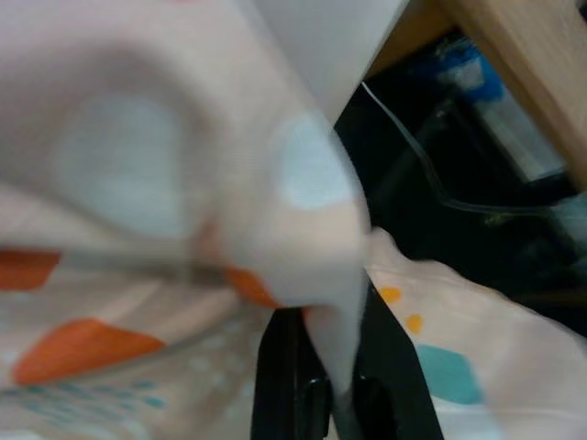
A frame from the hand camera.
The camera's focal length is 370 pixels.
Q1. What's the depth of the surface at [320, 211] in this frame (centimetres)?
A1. 6 cm from the camera.

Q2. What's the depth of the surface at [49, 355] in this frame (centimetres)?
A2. Somewhere near 9 cm.

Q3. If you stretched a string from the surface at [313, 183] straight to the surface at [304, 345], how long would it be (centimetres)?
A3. Straight line: 3 cm.

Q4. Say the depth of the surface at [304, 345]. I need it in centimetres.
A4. I'd say 7 cm.

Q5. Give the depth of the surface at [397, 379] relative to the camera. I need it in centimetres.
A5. It's about 7 cm away.

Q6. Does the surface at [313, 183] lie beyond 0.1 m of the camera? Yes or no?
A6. no

